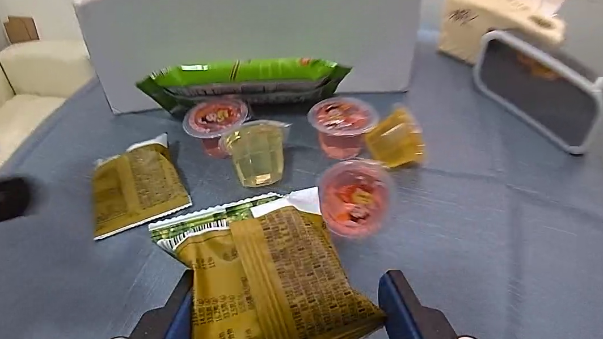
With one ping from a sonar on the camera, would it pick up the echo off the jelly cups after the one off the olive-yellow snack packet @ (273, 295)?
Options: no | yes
yes
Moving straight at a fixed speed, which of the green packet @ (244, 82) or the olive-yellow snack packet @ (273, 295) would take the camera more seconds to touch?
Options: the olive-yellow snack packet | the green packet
the green packet
